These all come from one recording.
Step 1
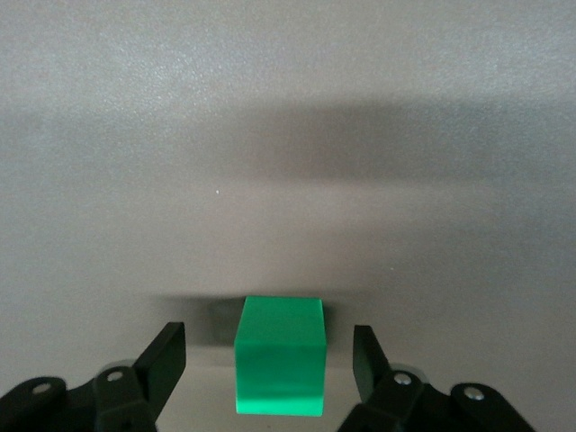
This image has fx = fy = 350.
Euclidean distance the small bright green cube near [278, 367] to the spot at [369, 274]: 5 centimeters
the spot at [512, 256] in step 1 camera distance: 15 centimeters
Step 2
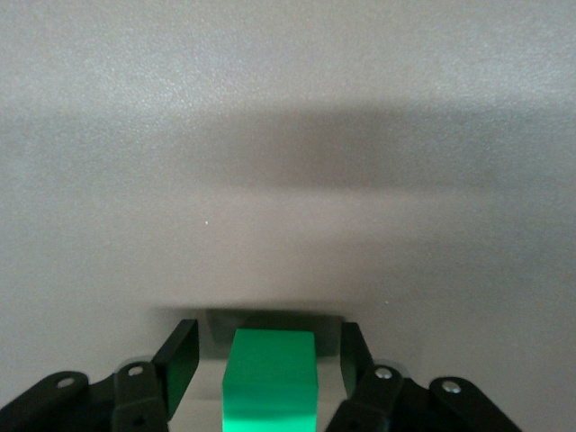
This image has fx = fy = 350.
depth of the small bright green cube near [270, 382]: 12 centimeters
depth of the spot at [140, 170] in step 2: 13 centimeters
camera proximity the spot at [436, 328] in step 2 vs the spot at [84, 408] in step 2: the spot at [84, 408] in step 2
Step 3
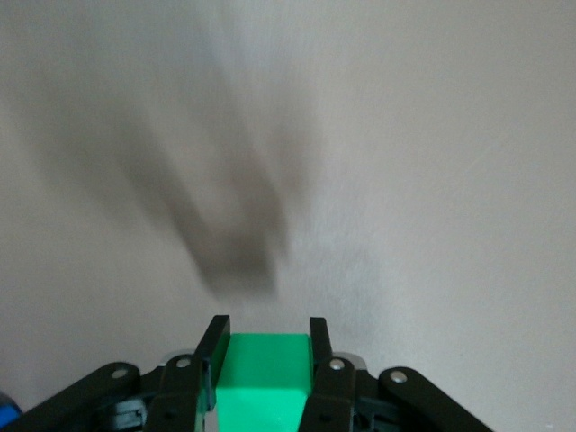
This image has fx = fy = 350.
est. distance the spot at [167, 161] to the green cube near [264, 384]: 11 centimeters
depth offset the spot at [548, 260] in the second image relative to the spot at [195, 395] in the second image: -2 centimeters
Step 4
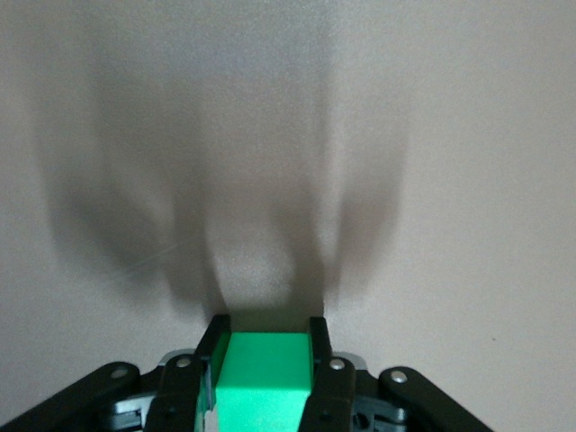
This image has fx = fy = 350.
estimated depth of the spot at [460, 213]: 15 centimeters
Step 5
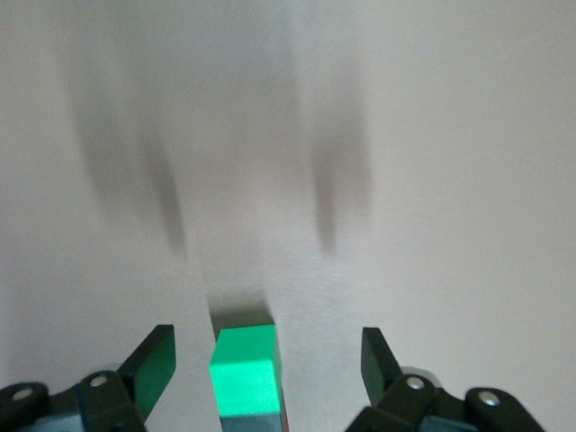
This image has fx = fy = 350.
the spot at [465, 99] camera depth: 19 centimeters
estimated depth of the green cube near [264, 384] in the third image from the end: 12 centimeters
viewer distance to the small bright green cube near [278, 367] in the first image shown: 13 centimeters
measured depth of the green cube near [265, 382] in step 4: 12 centimeters
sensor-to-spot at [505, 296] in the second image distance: 14 centimeters
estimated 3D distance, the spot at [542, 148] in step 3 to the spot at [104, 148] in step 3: 23 centimeters
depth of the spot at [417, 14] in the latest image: 18 centimeters
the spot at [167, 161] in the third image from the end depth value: 18 centimeters
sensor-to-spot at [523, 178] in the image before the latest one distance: 14 centimeters
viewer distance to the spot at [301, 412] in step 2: 12 centimeters
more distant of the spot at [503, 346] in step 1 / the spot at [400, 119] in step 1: the spot at [503, 346] in step 1
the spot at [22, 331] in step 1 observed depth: 17 centimeters
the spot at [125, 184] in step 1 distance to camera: 15 centimeters
